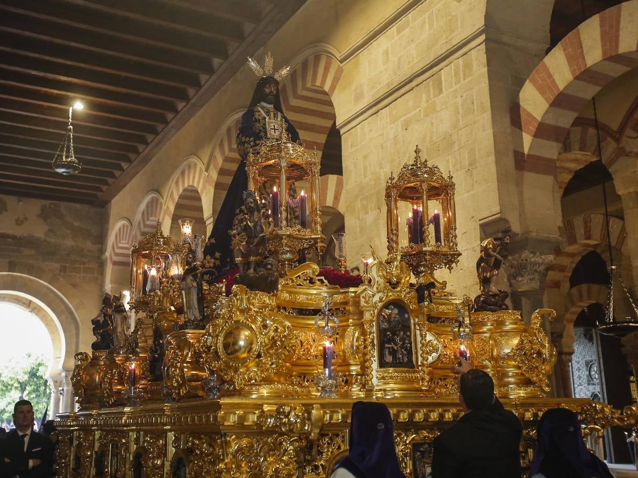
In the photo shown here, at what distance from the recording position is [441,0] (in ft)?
18.6

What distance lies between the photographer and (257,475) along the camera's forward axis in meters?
2.74

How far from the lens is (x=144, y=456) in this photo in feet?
12.3

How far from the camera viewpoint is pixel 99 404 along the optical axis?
5.20 m

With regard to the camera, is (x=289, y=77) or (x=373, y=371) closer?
(x=373, y=371)

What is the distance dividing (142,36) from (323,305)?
20.8 feet

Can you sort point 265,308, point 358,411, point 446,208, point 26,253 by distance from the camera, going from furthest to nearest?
point 26,253, point 446,208, point 265,308, point 358,411

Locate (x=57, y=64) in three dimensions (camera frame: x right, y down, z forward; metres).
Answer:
(-3.50, -2.33, 9.30)

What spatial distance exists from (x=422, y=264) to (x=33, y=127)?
879cm

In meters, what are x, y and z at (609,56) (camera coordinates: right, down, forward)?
(1.99, -1.26, 4.79)

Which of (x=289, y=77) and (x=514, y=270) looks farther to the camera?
(x=289, y=77)

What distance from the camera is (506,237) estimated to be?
3.82 metres

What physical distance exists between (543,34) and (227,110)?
4937mm

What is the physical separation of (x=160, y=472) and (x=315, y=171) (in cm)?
185

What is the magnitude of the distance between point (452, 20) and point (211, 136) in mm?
5048

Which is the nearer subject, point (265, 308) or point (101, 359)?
point (265, 308)

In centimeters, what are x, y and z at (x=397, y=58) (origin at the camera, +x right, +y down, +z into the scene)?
(69, -159, 612)

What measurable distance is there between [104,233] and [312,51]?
8.27 m

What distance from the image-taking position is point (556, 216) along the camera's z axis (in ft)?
16.8

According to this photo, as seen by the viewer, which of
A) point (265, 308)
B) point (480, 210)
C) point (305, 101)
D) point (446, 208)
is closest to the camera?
point (265, 308)

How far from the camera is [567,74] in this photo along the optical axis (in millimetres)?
4953

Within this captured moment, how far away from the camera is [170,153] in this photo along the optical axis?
11276mm

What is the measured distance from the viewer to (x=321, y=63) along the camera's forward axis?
7.42 m
